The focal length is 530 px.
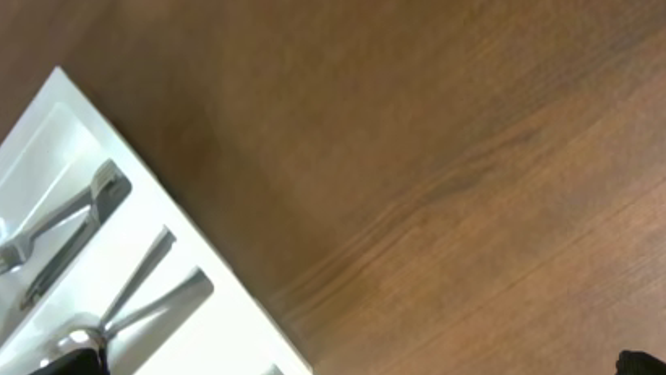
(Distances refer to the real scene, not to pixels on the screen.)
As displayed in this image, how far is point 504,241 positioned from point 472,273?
0.109ft

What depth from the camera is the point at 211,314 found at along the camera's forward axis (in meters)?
0.42

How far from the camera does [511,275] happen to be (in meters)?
0.37

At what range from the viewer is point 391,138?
38.8cm

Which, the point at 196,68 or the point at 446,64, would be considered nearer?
the point at 446,64

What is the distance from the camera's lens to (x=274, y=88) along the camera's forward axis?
1.360 ft

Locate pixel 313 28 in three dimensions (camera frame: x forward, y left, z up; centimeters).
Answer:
(39.9, 1.4, 12.0)

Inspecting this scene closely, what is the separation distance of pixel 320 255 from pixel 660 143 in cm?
25.1

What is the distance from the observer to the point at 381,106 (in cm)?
38.8

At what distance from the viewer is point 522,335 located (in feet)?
1.21

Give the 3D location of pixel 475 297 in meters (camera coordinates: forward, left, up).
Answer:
(0.379, -0.104, -0.080)

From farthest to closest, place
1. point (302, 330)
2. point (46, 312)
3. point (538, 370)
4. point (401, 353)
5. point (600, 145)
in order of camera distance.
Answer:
point (46, 312) → point (302, 330) → point (401, 353) → point (538, 370) → point (600, 145)

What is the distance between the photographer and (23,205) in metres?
0.49

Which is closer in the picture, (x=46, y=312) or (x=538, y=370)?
(x=538, y=370)

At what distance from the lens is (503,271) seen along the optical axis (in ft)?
1.22

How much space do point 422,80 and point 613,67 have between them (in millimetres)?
126

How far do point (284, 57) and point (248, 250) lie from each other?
158 mm

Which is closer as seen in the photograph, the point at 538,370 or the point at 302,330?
the point at 538,370

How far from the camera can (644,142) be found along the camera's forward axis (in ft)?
1.09

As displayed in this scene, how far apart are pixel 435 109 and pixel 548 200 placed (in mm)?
101

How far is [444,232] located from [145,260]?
0.856 ft

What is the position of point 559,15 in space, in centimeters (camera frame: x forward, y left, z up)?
(34.1, -15.1, 11.4)

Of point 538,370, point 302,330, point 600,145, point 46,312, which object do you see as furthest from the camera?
point 46,312
